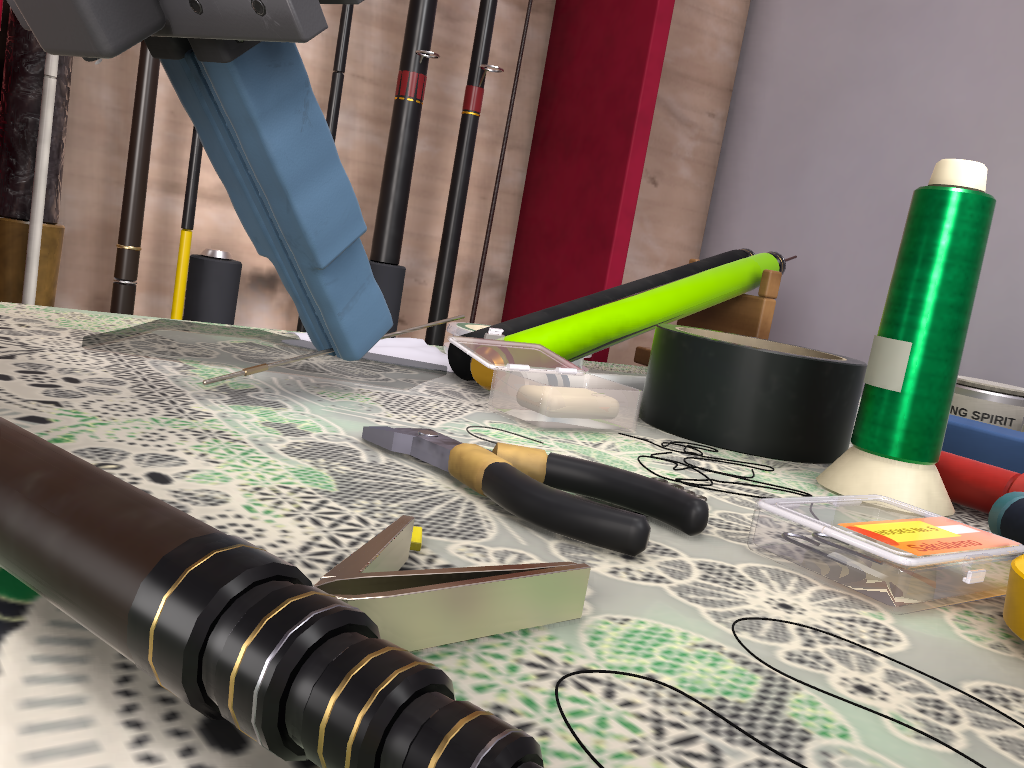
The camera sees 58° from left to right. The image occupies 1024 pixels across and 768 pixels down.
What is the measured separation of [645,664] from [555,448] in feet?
0.535

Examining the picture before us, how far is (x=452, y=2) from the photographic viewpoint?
2.340 feet

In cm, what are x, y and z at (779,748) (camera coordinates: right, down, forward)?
(3.9, 5.3, 13.3)

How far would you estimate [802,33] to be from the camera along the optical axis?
2.673 ft

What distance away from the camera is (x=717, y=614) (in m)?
0.183

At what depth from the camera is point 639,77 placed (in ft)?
2.172

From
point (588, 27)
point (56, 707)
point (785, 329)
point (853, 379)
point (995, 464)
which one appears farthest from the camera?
point (785, 329)

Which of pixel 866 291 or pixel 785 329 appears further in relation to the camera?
pixel 785 329

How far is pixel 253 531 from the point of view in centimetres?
18.4

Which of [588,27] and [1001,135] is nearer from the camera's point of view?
[1001,135]

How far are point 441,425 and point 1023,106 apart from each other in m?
0.543

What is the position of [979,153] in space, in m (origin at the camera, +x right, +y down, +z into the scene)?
(0.339, -0.167, 0.670)

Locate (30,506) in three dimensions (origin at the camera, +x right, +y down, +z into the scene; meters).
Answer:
(-0.069, 0.018, 0.133)

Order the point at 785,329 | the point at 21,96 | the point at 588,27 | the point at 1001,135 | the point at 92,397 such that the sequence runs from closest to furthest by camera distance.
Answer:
the point at 92,397 → the point at 21,96 → the point at 1001,135 → the point at 588,27 → the point at 785,329

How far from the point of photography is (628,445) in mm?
343

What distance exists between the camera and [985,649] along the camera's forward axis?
19.0cm

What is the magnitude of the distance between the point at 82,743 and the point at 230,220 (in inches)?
23.47

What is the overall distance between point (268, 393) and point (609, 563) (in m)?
0.165

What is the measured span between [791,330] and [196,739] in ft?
2.469

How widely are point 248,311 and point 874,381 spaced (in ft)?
1.595

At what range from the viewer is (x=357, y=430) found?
11.41 inches

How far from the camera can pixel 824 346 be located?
77.3cm

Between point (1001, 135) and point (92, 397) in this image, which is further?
point (1001, 135)
